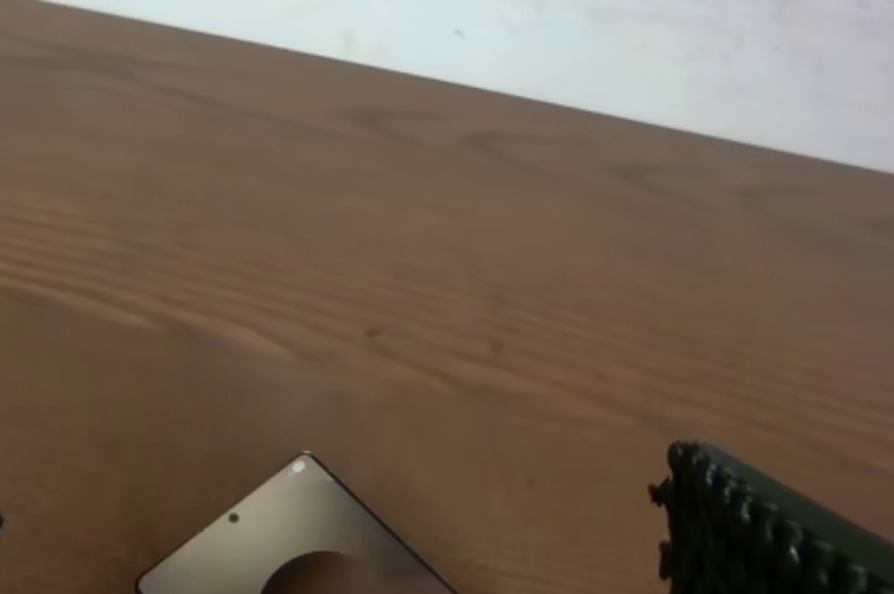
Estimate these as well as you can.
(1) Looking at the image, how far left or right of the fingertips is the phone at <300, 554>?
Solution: 15 millimeters left
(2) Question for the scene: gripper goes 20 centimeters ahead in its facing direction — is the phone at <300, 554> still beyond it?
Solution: No
